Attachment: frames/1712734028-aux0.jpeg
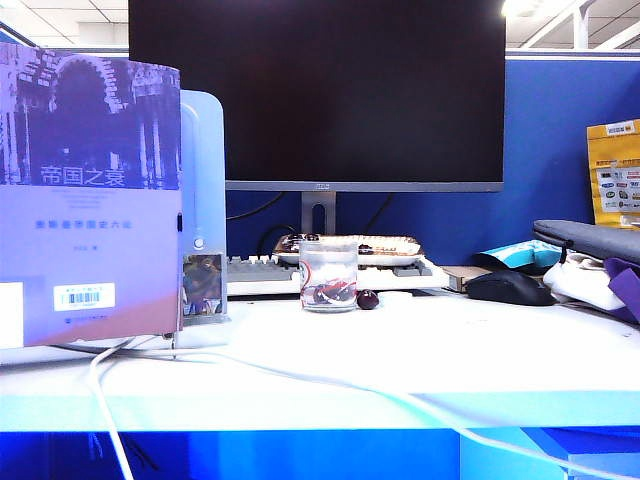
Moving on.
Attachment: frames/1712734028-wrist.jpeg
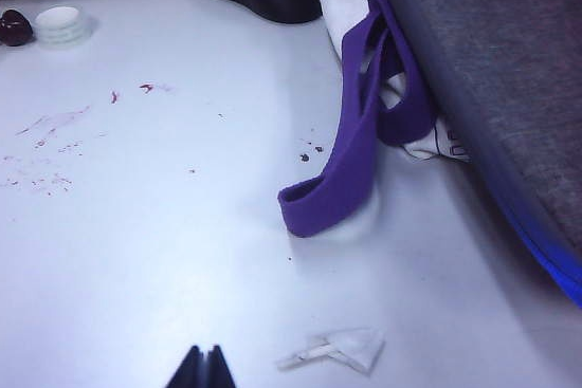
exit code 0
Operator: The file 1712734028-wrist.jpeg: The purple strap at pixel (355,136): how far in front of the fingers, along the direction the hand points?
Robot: 14.6 cm
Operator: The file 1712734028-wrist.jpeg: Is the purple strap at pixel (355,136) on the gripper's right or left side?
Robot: right
